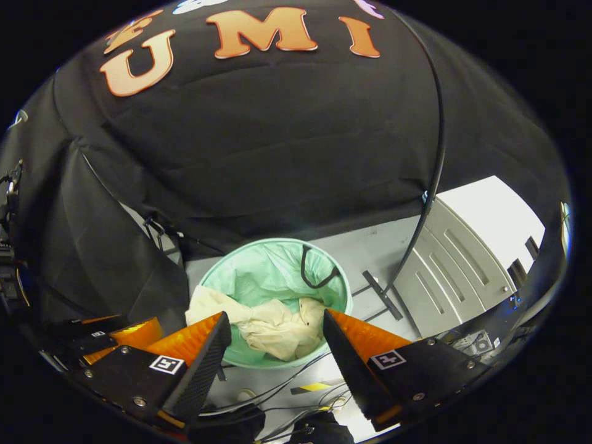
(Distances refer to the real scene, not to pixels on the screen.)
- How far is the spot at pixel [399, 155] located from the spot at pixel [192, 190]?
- 102.4 centimeters.
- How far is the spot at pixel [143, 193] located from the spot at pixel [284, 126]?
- 68.1 centimeters.
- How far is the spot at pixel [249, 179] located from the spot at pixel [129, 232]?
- 59.4 centimeters.
